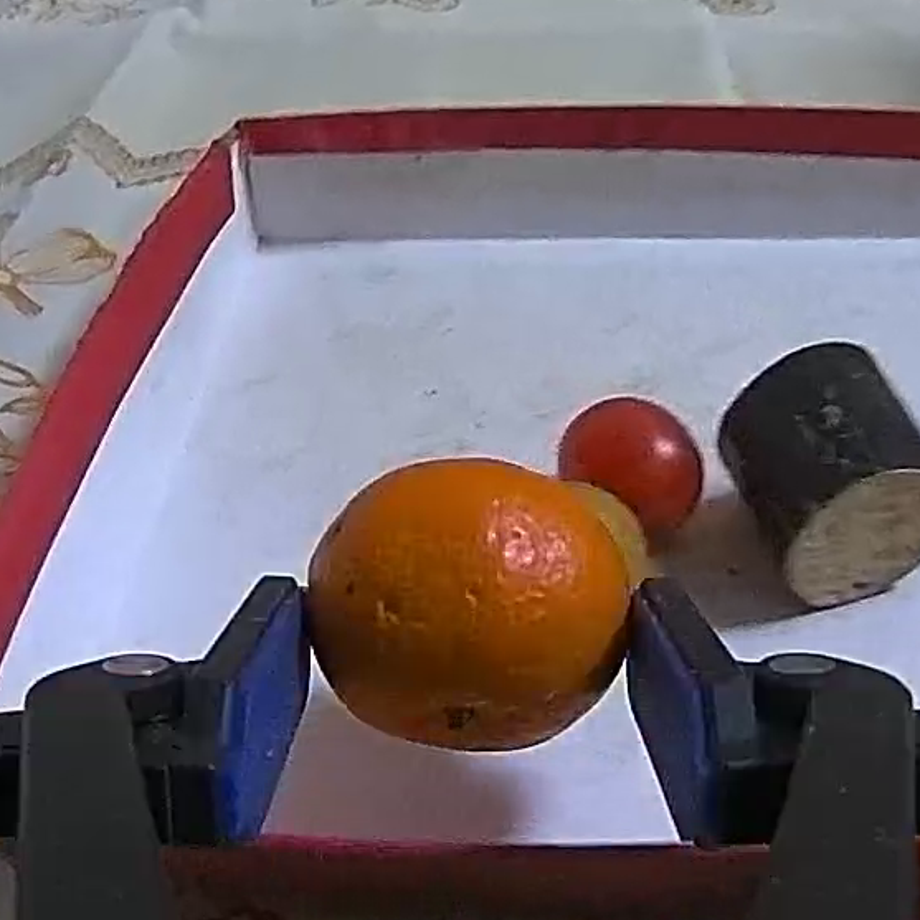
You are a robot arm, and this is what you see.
Prompt: Locate the small red tomato and estimate the distance from the camera (centimeters).
Response: column 633, row 460, 21.6 centimetres

Prompt: Where in the image can you see the shallow red-rimmed tray?
Response: column 85, row 402

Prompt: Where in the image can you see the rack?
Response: I'd need a view that shows the rack, and this one doesn't.

Prompt: Determine whether the short dark cylinder at column 836, row 496 is narrower than 5 centimetres. Answer yes or no.
Response: Yes.

